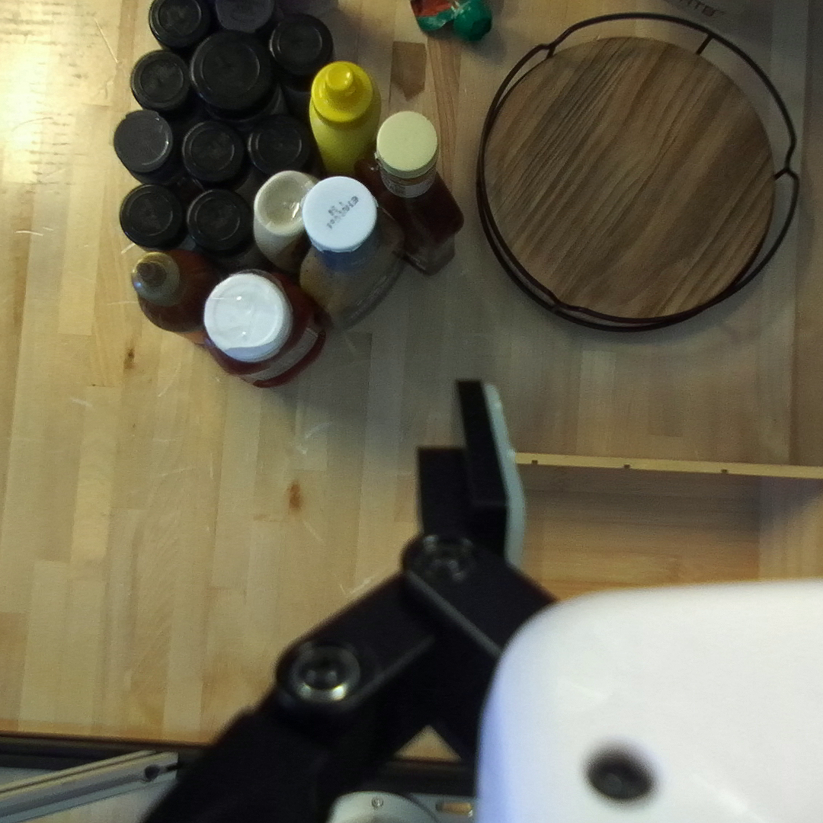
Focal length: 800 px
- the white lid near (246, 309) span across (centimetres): 5.5
